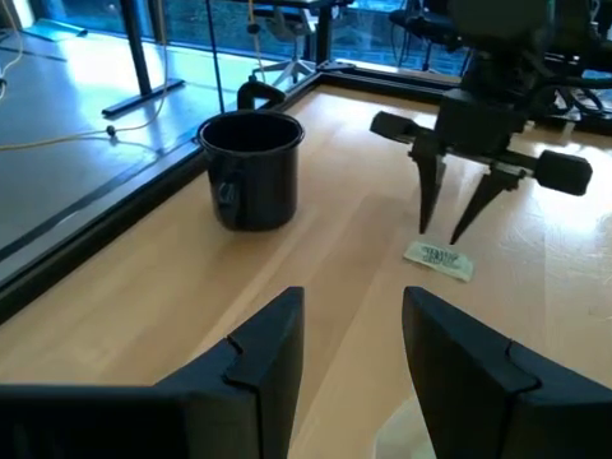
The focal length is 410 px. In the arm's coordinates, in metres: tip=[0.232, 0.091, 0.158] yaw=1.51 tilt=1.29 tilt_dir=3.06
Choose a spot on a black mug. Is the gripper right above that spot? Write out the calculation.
Black mug: at (250, 139)
Going straight down, the gripper lands: below the image
Gap right in the image ≈ -0.061 m
Gap up in the image ≈ 0.338 m
Image right, in the arm's axes = (cos(yaw), sin(yaw)) = (cos(1.51), sin(1.51)) = (0.061, 0.998)
Image up, in the arm's axes = (-sin(yaw), cos(yaw)) = (-0.998, 0.061)
Move = gap right · image right + gap up · image up = -0.061 · (0.061, 0.998) + 0.338 · (-0.998, 0.061) = (-0.341, -0.040) m
Target = tip + move = (0.232, 0.091) + (-0.341, -0.040) = (-0.109, 0.051) m
Distance to move = √((-0.341)² + (-0.040)²) = 0.343 m
Lined up (within 0.02 m)? 0.343 ≥ 0.02, so no
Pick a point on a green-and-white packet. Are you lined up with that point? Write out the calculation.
Green-and-white packet: at (445, 260)
Going straight down, the gripper lands: below the image
Gap right in the image ≈ 0.133 m
Gap up in the image ≈ 0.222 m
Image right, in the arm's axes = (cos(yaw), sin(yaw)) = (cos(1.51), sin(1.51)) = (0.061, 0.998)
Image up, in the arm's axes = (-sin(yaw), cos(yaw)) = (-0.998, 0.061)
Move = gap right · image right + gap up · image up = 0.133 · (0.061, 0.998) + 0.222 · (-0.998, 0.061) = (-0.213, 0.146) m
Target = tip + move = (0.232, 0.091) + (-0.213, 0.146) = (0.019, 0.237) m
Distance to move = √((-0.213)² + 0.146²) = 0.258 m
Lined up (within 0.02 m)? 0.258 ≥ 0.02, so no
